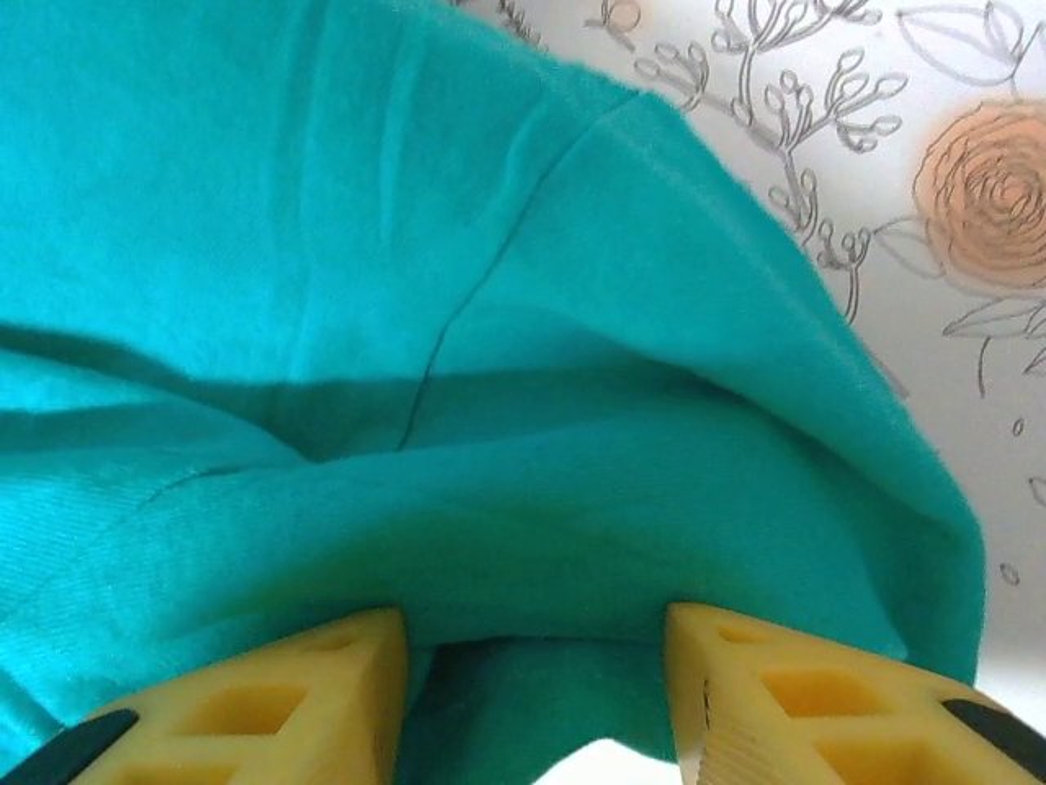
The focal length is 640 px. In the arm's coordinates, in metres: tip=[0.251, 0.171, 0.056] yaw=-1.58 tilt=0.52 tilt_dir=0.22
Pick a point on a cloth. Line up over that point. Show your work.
Cloth: pixel (347, 344)
Where the gripper would land: (535, 635)
Gap right in the picture ≈ -0.026 m
Gap up in the picture ≈ 0.043 m
Picture right, in the arm's axes = (cos(yaw), sin(yaw)) = (cos(-1.58), sin(-1.58)) = (-0.009, -1.000)
Picture up, in the arm's axes = (-sin(yaw), cos(yaw)) = (1.000, -0.009)
Move = gap right × picture right + gap up × picture up = -0.026 × (-0.009, -1.000) + 0.043 × (1.000, -0.009) = (0.043, 0.026) m
Goal = tip + move = (0.251, 0.171) + (0.043, 0.026) = (0.294, 0.197) m
Distance to move = √(0.043² + 0.026²) = 0.050 m
Lined up to begin with (within 0.02 m)? 0.050 ≥ 0.02, so no
